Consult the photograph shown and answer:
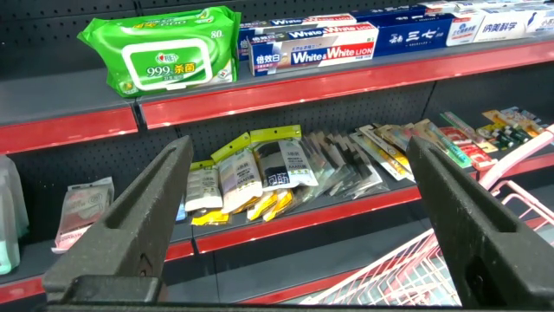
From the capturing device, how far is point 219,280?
1003 mm

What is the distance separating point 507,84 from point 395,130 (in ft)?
1.546

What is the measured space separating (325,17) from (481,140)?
28.05 inches

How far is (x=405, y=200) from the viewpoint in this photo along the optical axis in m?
0.786

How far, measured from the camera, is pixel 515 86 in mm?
1028

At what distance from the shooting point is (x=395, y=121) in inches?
39.39

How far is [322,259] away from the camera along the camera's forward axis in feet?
3.404

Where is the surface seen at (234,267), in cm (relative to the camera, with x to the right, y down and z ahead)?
(-14.3, 39.2, 102.7)

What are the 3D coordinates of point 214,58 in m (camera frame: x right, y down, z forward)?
(-0.089, -0.147, 0.423)

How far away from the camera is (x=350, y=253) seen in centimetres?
104.9

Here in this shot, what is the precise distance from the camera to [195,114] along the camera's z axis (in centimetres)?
45.8

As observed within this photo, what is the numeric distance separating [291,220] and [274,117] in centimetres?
31.4

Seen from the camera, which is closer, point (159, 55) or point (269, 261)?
point (159, 55)

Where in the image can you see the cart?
(390, 277)

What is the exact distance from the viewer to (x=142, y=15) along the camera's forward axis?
61.0 cm

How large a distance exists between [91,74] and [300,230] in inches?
33.38

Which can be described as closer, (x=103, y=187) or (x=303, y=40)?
(x=303, y=40)

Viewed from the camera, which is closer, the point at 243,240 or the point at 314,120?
the point at 243,240
